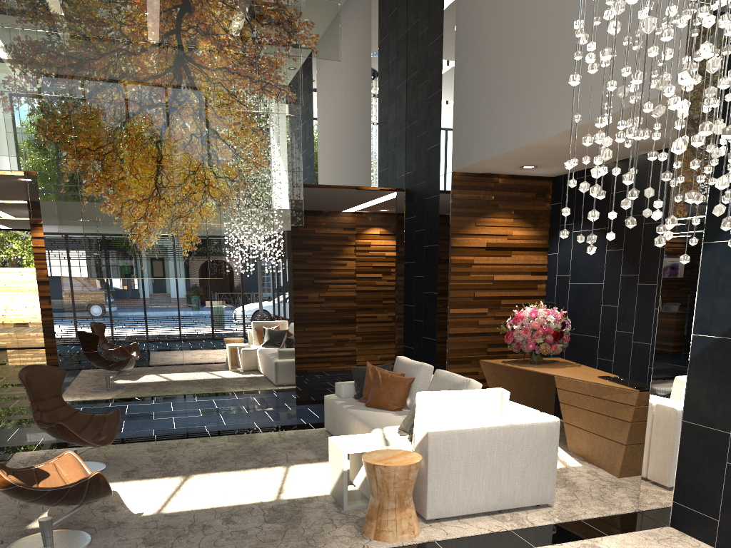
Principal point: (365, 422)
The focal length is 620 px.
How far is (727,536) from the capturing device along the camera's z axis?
12.3ft

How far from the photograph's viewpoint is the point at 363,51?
7521mm

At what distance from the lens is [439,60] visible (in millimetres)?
6875

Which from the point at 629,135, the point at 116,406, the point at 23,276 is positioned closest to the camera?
the point at 629,135

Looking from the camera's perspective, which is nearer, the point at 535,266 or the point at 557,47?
the point at 557,47

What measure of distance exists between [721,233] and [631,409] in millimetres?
1809

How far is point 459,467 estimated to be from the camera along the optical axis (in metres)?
4.19

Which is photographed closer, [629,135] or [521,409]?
[629,135]

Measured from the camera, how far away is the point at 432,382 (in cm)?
549

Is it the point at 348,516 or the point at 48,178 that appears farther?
the point at 48,178

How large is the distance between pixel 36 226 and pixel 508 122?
7.32 metres

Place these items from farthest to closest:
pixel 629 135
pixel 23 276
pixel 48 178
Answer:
pixel 23 276, pixel 48 178, pixel 629 135

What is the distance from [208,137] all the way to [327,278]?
15.4 ft

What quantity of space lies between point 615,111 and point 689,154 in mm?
819

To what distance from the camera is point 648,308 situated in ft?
19.4

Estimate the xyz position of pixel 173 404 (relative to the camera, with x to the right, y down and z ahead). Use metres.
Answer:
(-2.40, -0.22, 7.71)

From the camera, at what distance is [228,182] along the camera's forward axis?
650 cm

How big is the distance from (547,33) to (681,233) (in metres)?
2.34

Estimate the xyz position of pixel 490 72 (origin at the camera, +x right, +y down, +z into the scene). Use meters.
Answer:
(1.19, -3.35, 5.90)

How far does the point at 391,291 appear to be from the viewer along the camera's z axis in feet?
37.3

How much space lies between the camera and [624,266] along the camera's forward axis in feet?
20.3

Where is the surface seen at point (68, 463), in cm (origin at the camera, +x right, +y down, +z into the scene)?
(-198, 28, 410)

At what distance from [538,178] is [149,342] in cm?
498
